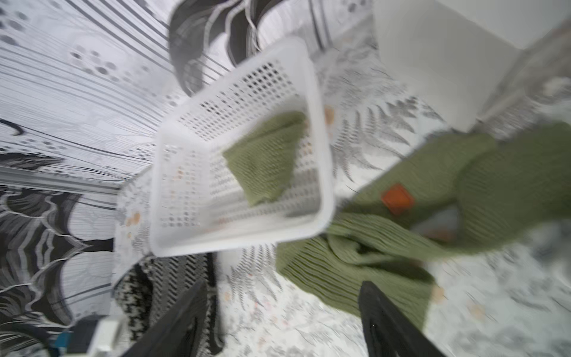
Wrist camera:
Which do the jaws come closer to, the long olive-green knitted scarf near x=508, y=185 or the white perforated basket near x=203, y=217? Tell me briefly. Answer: Closest is the long olive-green knitted scarf.
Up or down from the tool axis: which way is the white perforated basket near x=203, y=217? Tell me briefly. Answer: The gripper should go down.
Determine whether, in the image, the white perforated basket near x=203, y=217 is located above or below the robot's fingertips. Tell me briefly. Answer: The white perforated basket near x=203, y=217 appears above the robot's fingertips in the image.
